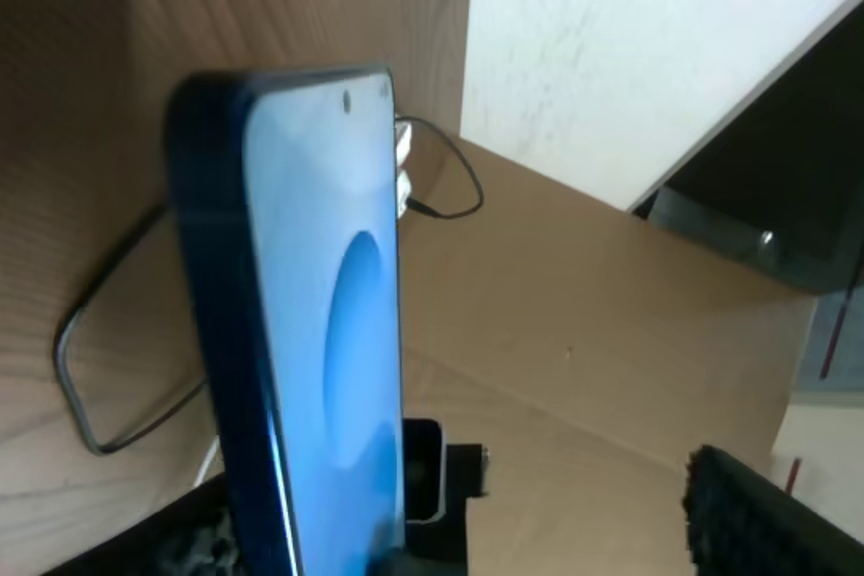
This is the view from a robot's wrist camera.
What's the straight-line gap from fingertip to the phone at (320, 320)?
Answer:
approx. 44 millimeters
